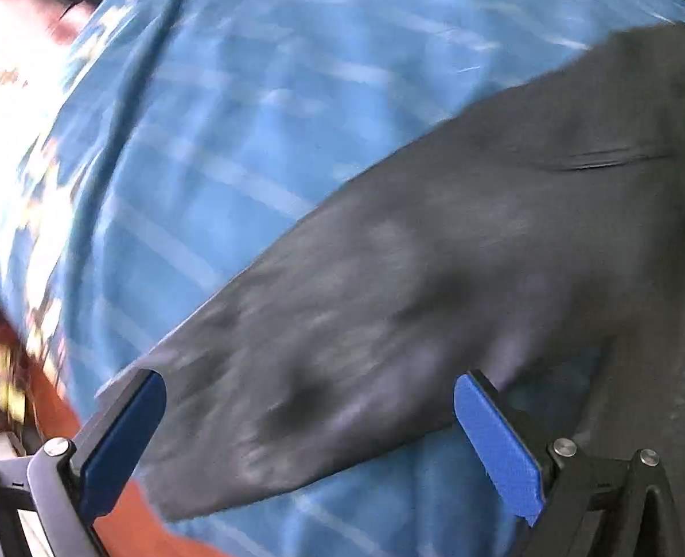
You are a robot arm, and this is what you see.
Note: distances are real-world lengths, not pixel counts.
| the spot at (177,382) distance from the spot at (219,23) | 28.2 centimetres. |
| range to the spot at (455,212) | 15.8 centimetres. |
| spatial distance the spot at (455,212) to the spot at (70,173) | 31.9 centimetres. |
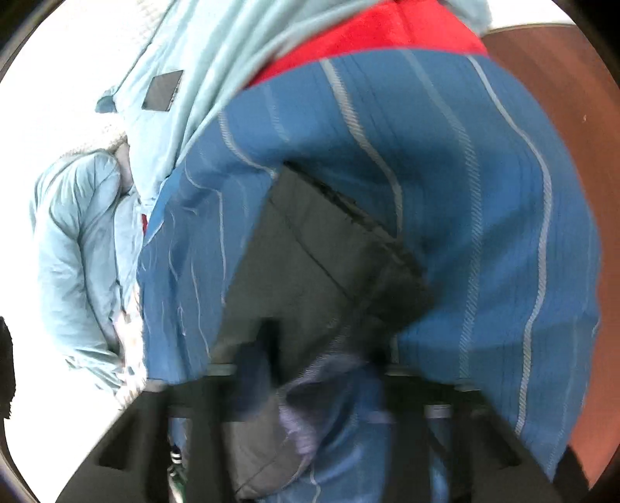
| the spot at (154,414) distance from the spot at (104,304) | 57.2 centimetres. |
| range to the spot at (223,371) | 7.8 centimetres. |
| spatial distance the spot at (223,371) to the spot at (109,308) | 56.1 centimetres. |
